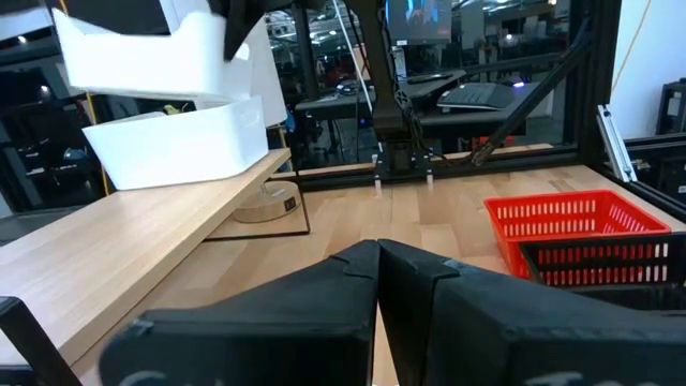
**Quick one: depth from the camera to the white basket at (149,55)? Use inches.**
About 15.6 inches.

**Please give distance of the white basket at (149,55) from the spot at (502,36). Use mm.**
About 2613 millimetres.

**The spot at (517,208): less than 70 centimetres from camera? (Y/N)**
Y.

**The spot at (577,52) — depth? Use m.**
About 0.664 metres.

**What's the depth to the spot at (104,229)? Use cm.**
About 33.8 centimetres.

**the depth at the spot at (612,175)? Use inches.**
About 25.3 inches.

